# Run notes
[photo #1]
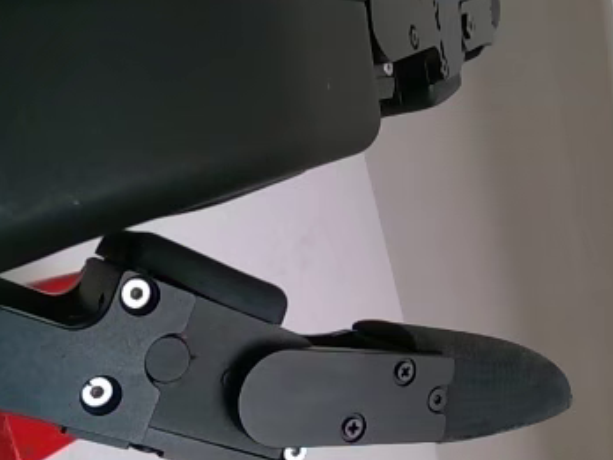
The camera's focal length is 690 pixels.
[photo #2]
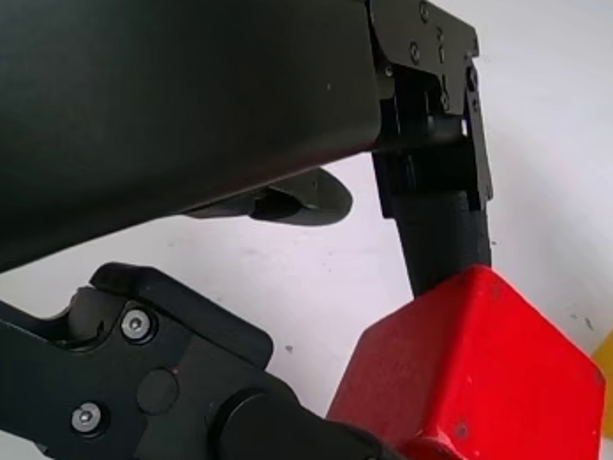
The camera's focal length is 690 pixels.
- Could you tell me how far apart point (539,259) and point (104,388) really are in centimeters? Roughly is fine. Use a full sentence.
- The 3D distance between point (539,259) and point (104,388) comes to 28 centimetres.
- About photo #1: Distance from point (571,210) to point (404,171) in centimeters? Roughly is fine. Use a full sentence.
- A string stretched from point (404,171) to point (571,210) would measure 16 centimetres.
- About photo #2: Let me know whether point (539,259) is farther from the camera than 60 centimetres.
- No
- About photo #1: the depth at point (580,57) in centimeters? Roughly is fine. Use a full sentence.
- Point (580,57) has a depth from the camera of 60 centimetres.
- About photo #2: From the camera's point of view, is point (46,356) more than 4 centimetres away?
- Yes
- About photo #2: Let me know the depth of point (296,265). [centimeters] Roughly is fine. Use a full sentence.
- Measured from the camera, point (296,265) is 28 centimetres away.
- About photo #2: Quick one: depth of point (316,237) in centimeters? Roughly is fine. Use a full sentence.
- The camera is separated from point (316,237) by 29 centimetres.
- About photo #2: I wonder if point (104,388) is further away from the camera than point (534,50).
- No
